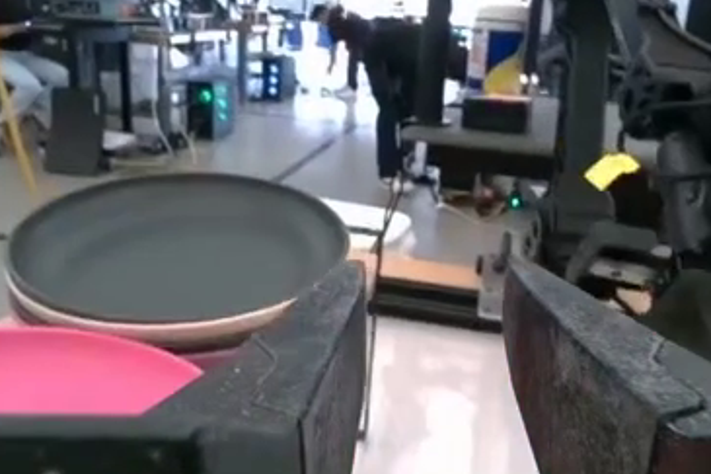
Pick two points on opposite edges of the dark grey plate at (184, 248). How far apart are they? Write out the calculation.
Real size ≈ 19.1 cm
Opposite edges: (8, 248), (347, 248)
Size in the image = 347 - 8 = 339 px
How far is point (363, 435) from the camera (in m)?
0.53
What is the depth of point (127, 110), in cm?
435.2
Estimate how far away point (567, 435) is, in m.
0.08
